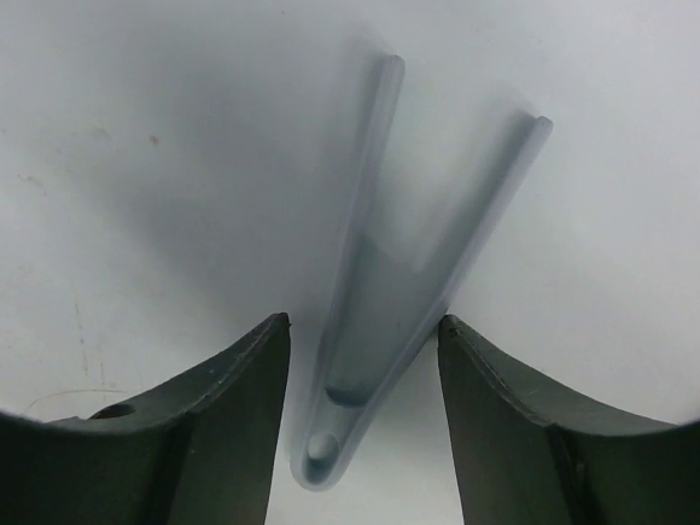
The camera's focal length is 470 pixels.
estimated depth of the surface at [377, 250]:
14 centimetres
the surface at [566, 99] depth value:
13 centimetres
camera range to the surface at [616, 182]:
13 centimetres
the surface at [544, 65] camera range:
13 centimetres
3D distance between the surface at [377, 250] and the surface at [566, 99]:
7 centimetres
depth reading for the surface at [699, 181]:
13 centimetres
